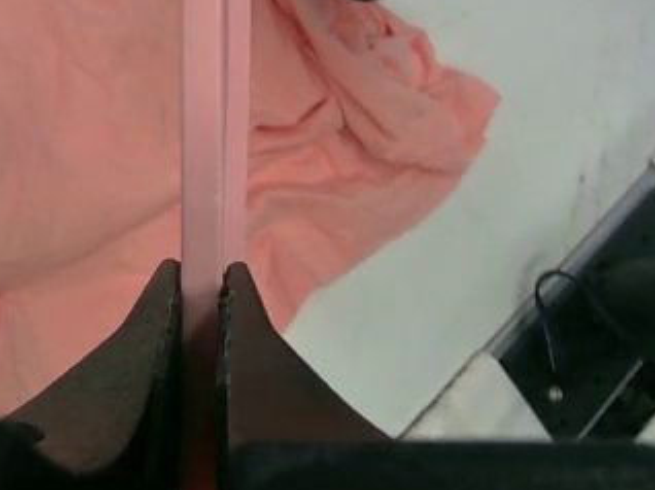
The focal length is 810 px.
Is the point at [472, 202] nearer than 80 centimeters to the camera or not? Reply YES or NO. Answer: YES
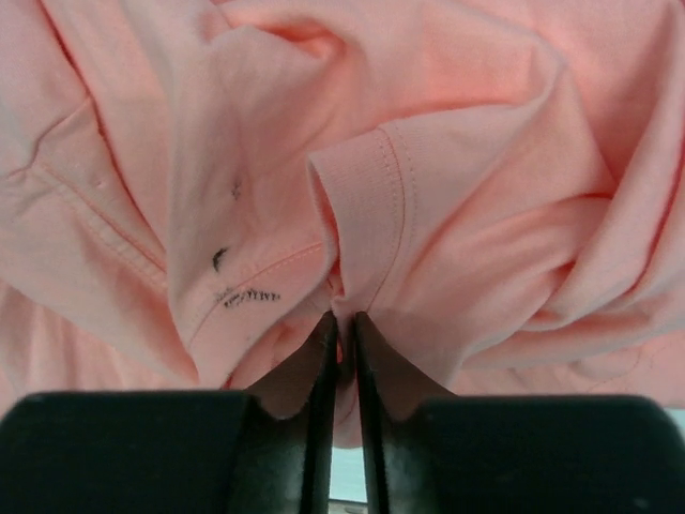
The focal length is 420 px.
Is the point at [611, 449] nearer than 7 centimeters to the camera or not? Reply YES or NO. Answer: YES
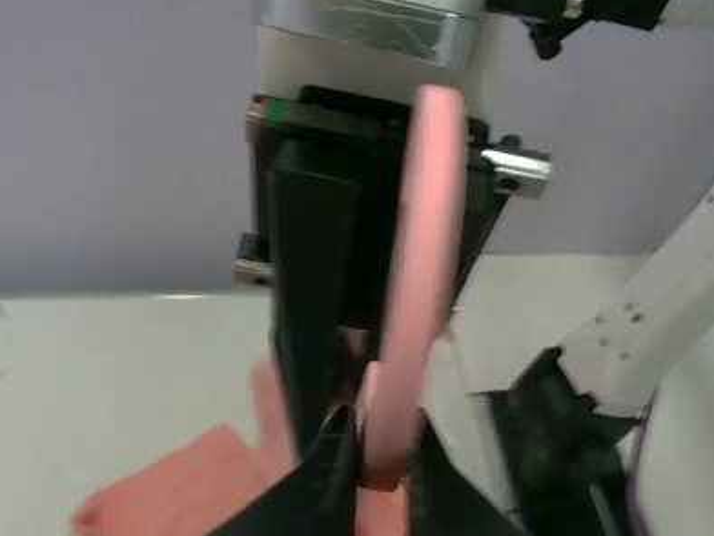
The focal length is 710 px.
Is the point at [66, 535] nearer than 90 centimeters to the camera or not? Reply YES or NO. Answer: YES
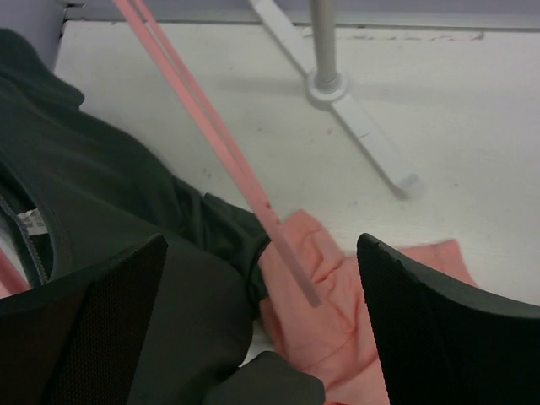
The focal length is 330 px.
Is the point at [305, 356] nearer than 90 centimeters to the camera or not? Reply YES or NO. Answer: YES
